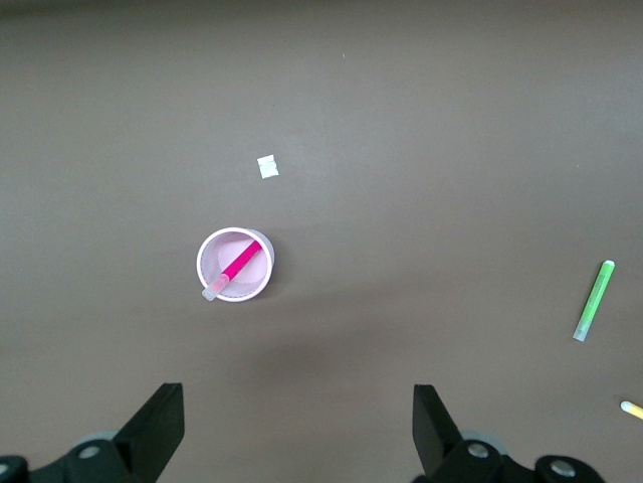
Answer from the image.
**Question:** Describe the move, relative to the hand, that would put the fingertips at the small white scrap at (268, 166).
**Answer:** Left by 2.8 inches, up by 5.5 inches and forward by 15.9 inches.

